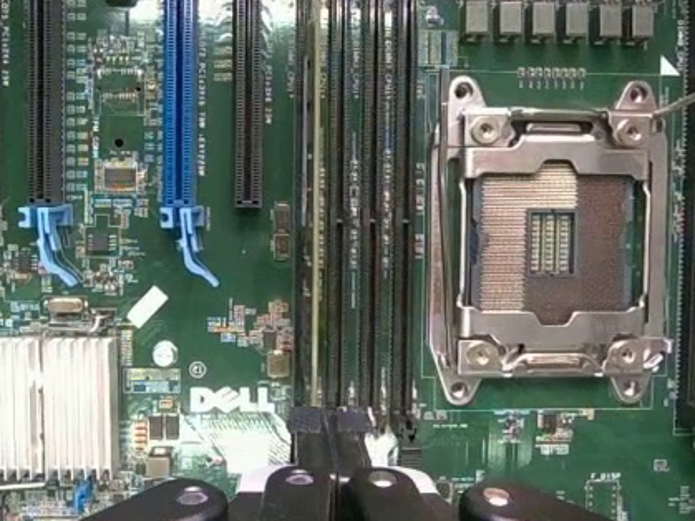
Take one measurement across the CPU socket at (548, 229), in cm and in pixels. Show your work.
Physical span ≈ 8.2 cm
Edges: (547, 111), (550, 376)
Span in the image = sqrt((550 - 547)^2 + (376 - 111)^2) = 265 px
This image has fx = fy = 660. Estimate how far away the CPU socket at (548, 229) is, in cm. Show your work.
Depth = focal length * physical span / span in the image = 660 * 8.2 / 265 = 20.4 cm
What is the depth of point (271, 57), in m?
0.20
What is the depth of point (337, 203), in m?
0.20
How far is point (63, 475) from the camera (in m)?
0.20
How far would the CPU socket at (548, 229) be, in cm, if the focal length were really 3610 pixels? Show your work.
Depth = focal length * physical span / span in the image = 3610 * 8.2 / 265 = 111.7 cm
